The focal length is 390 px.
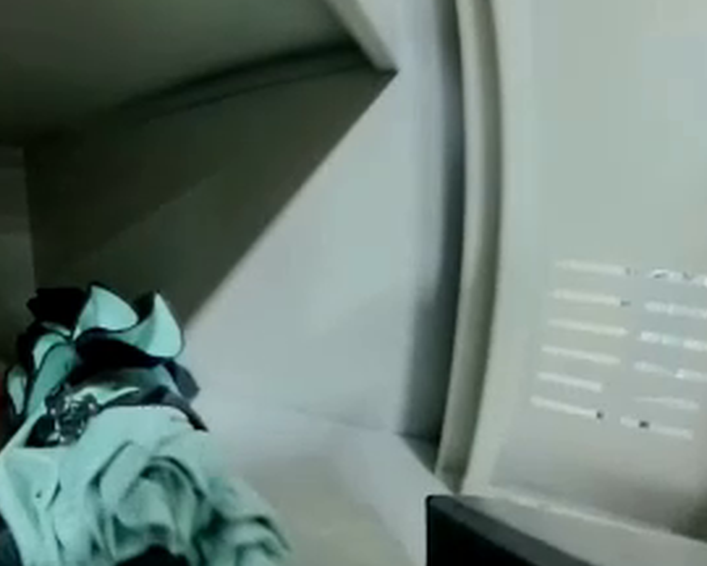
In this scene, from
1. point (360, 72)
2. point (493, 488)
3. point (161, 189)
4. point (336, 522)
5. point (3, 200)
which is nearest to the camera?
point (336, 522)

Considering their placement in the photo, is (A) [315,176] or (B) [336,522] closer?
(B) [336,522]

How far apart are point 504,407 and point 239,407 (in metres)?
0.15

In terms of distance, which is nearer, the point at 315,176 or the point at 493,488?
the point at 493,488

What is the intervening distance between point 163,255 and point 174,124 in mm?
91

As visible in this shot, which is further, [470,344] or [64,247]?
[64,247]

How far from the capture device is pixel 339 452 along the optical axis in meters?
0.19

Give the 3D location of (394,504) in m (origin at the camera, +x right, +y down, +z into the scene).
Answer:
(0.021, 0.091, 0.155)

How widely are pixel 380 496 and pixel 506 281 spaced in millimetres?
101

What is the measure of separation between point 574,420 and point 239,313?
18.2 cm

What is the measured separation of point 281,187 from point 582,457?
19.2 centimetres

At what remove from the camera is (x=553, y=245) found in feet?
0.49

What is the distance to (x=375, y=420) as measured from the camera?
21.0 cm

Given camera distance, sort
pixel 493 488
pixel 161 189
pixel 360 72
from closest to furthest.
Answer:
pixel 493 488 → pixel 360 72 → pixel 161 189

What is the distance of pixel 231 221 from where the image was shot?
0.23 metres

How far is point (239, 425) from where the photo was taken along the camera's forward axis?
0.21 m

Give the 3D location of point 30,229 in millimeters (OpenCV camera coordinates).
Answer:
(-312, -62, 304)

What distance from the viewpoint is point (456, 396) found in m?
0.17

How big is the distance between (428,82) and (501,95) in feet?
0.15

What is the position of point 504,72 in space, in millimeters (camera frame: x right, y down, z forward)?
(59, -78, 146)

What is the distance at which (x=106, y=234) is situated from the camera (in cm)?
26.8

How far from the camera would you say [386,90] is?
19.4cm

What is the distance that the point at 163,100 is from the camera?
0.24m
